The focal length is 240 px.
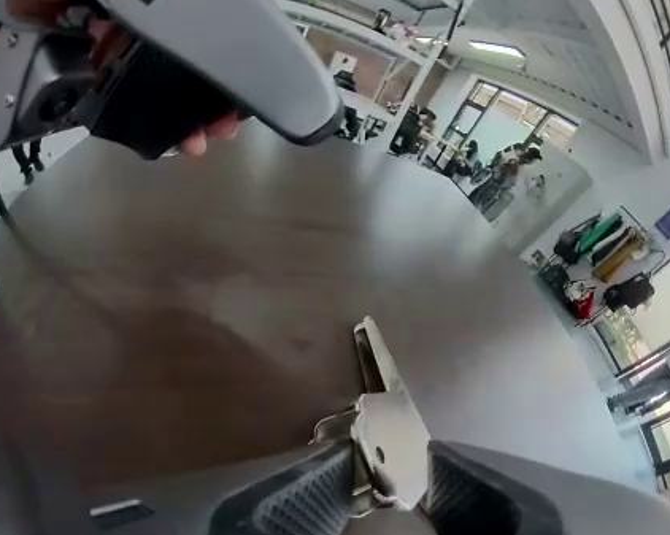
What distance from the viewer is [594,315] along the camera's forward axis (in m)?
2.11

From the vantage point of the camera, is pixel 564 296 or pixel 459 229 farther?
pixel 564 296

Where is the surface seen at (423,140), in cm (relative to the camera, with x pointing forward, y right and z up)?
(410.6, 148.5, 238.2)

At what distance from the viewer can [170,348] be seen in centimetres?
14.5

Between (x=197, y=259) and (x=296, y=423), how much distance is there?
0.15 metres

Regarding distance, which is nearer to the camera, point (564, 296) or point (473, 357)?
point (473, 357)

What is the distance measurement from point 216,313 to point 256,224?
11.3 centimetres

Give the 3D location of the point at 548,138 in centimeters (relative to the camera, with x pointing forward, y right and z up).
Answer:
(318.5, 359.5, 259.1)

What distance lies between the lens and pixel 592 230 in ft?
6.87

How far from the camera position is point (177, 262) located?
0.19 meters

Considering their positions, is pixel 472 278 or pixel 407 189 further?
pixel 407 189

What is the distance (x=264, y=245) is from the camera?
238 millimetres

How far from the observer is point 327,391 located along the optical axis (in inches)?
5.92

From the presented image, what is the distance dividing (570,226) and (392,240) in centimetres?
417.3

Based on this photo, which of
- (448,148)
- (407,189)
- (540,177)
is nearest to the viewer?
(407,189)

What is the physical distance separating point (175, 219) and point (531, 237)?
14.202 ft

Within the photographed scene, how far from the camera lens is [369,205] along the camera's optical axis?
35.8 cm

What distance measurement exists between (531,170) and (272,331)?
407.5 cm

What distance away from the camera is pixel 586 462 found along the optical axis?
0.12 m

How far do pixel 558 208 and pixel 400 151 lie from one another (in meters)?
2.74

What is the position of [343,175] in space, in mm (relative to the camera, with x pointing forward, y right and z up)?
(414, 11, 157)

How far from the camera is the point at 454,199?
1.782 feet

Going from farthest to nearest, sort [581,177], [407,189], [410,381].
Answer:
[581,177] → [407,189] → [410,381]
